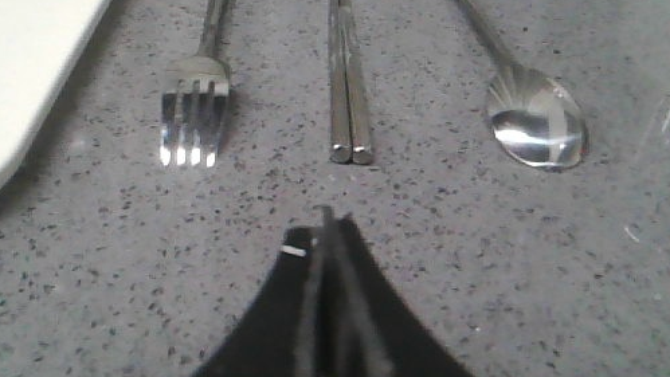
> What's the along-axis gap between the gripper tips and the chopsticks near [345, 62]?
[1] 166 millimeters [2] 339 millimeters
1
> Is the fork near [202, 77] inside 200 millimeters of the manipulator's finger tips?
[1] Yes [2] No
1
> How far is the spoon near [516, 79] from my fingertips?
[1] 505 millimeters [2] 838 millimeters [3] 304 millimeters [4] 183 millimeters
4
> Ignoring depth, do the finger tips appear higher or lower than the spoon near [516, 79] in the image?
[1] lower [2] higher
1
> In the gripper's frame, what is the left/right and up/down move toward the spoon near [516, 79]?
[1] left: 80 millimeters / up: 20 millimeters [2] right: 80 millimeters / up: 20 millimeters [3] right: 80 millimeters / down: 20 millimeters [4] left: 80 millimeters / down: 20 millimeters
3
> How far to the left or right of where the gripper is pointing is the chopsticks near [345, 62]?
right: 10 millimeters
